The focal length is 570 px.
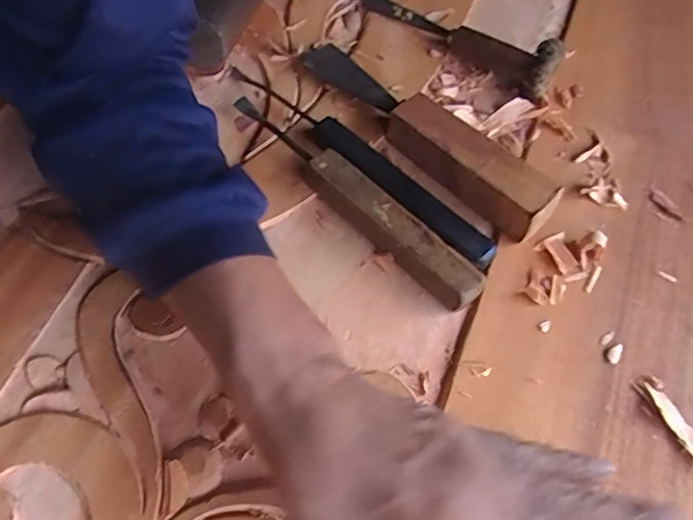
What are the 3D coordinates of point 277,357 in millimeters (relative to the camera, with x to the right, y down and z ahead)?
(-31, 43, 251)

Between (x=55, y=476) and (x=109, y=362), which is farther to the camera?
(x=109, y=362)

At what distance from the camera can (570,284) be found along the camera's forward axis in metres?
0.374

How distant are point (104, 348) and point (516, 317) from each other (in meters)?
0.250

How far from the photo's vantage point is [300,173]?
1.307ft

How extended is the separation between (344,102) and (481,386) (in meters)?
0.234

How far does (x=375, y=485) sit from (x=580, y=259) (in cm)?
22.7

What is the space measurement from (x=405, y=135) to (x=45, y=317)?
0.868 feet

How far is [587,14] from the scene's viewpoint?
1.681 feet

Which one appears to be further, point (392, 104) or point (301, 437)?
point (392, 104)

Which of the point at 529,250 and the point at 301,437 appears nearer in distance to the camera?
the point at 301,437

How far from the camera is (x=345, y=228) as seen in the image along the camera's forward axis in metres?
0.383

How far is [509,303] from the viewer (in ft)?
1.194

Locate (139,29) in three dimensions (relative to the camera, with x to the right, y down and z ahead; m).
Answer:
(-0.110, -0.122, 0.297)

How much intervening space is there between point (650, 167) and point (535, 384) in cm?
21.0

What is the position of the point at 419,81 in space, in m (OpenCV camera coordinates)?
(0.059, -0.144, 0.456)

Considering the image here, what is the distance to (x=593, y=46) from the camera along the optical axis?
48.7 centimetres

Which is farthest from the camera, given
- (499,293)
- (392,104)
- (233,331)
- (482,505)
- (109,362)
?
(392,104)

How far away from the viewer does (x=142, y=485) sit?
0.292m

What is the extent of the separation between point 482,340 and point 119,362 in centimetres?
21.5

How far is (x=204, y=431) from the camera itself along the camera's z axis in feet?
1.019

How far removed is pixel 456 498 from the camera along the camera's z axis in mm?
225

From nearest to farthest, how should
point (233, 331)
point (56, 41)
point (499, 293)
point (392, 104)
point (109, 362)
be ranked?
1. point (233, 331)
2. point (56, 41)
3. point (109, 362)
4. point (499, 293)
5. point (392, 104)
